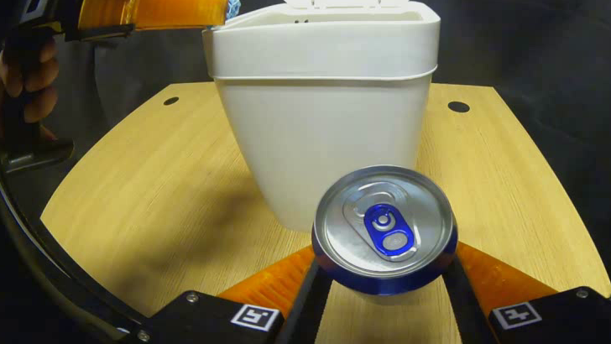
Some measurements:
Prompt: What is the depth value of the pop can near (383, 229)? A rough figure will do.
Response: 0.10 meters.

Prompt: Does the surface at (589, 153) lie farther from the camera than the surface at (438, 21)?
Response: Yes.

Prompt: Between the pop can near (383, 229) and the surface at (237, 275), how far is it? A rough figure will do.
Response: 0.28 meters.

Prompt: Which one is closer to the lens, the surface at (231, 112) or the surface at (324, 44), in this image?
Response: The surface at (324, 44).

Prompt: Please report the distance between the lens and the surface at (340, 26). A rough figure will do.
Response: 0.15 meters.

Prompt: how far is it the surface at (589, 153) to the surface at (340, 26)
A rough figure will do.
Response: 0.81 meters.

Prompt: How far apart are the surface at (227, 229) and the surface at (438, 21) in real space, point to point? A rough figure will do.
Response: 0.38 meters.

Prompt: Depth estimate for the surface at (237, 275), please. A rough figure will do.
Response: 0.32 meters.

